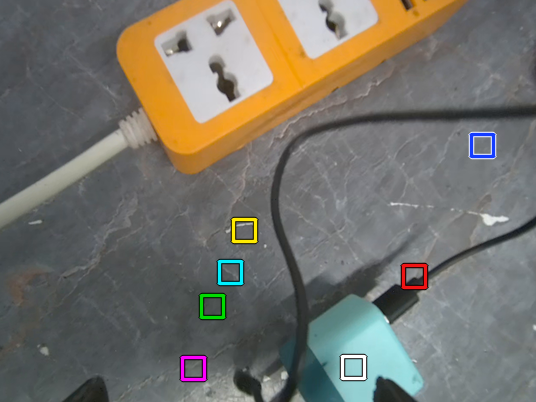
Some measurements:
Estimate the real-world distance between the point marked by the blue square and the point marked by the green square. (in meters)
0.162
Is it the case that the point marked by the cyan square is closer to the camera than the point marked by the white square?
no
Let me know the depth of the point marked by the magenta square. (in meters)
0.125
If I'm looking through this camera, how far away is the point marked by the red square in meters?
0.153
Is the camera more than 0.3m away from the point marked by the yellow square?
no
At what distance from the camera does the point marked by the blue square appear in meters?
0.168
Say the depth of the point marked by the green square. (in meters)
0.130
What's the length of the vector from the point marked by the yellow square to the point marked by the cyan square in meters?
0.020
